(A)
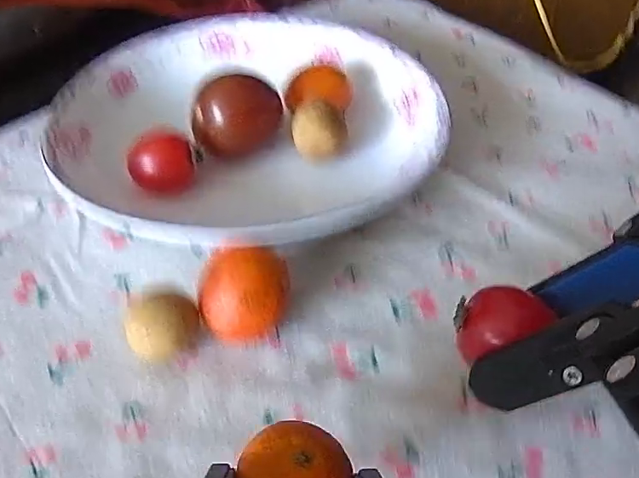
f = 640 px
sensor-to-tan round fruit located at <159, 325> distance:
0.212m.
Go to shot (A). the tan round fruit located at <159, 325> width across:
0.027m.
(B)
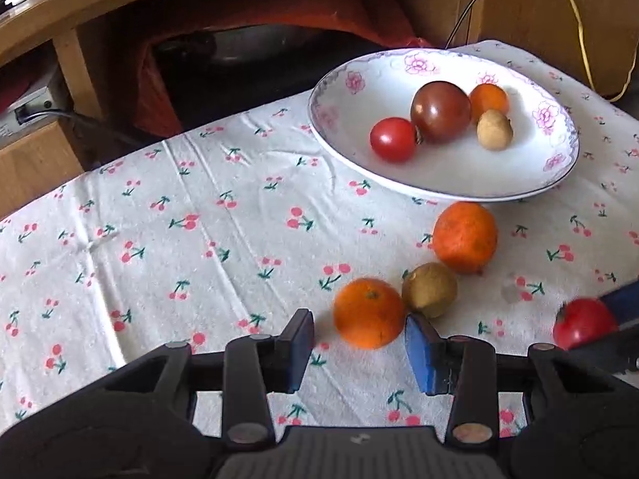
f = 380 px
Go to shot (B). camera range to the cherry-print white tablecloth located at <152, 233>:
0.201m.
